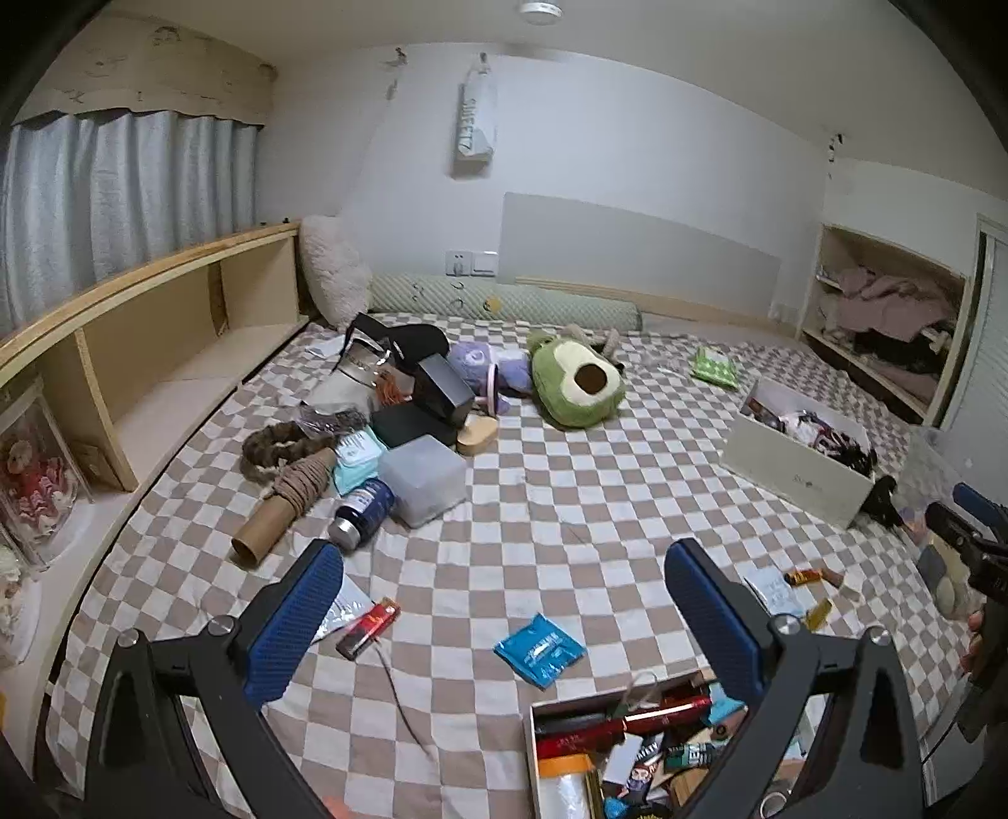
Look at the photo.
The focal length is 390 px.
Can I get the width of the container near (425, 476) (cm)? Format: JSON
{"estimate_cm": 10.2}
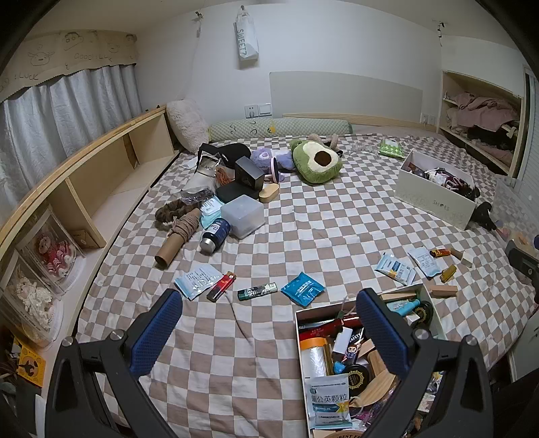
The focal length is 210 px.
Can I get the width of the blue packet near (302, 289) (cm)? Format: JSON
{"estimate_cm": 6.3}
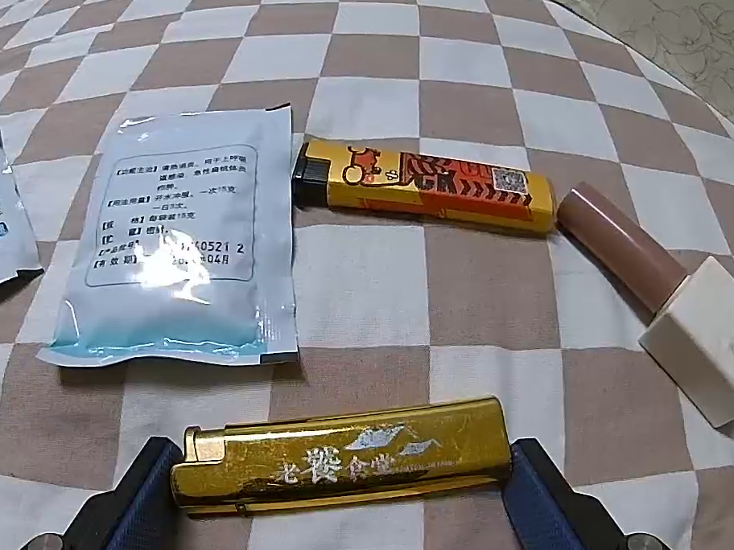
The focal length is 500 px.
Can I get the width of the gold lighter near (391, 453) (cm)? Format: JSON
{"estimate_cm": 2.0}
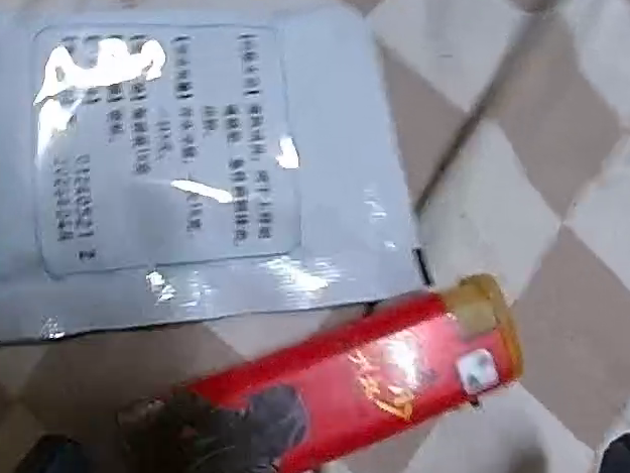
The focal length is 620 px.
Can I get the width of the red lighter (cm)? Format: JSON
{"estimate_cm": 2.3}
